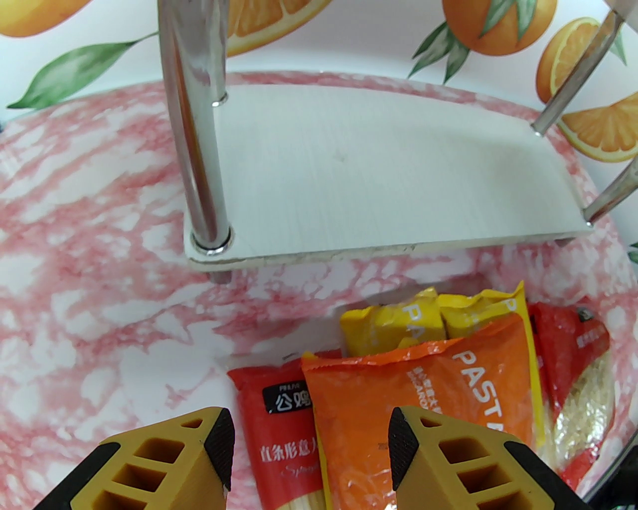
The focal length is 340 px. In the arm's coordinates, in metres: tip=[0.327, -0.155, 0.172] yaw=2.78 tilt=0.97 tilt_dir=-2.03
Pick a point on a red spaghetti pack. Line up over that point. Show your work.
Red spaghetti pack: pixel (269, 428)
Spot straight below the gripper: (267, 418)
Gap right in the picture ≈ 0.002 m
Gap up in the picture ≈ -0.008 m
Picture right, in the arm's axes = (cos(yaw), sin(yaw)) = (cos(2.78), sin(2.78)) = (-0.935, 0.354)
Picture up, in the arm's axes = (-sin(yaw), cos(yaw)) = (-0.354, -0.935)
Move = gap right × picture right + gap up × picture up = 0.002 × (-0.935, 0.354) + (-0.008) × (-0.354, -0.935) = (0.001, 0.008) m
Goal = tip + move = (0.327, -0.155) + (0.001, 0.008) = (0.328, -0.147) m
Length of the move = √(0.001² + 0.008²) = 0.008 m
Lined up before the move (within 0.02 m)? 0.008 < 0.02, so yes
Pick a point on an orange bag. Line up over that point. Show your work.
Orange bag: pixel (413, 388)
Spot straight below the gripper: (267, 418)
Gap right in the picture ≈ 0.085 m
Gap up in the picture ≈ 0.013 m
Picture right, in the arm's axes = (cos(yaw), sin(yaw)) = (cos(2.78), sin(2.78)) = (-0.935, 0.354)
Picture up, in the arm's axes = (-sin(yaw), cos(yaw)) = (-0.354, -0.935)
Move = gap right × picture right + gap up × picture up = 0.085 × (-0.935, 0.354) + 0.013 × (-0.354, -0.935) = (-0.084, 0.018) m
Goal = tip + move = (0.327, -0.155) + (-0.084, 0.018) = (0.243, -0.137) m
Length of the move = √((-0.084)² + 0.018²) = 0.086 m
Lined up before the move (within 0.02 m)? 0.086 ≥ 0.02, so no
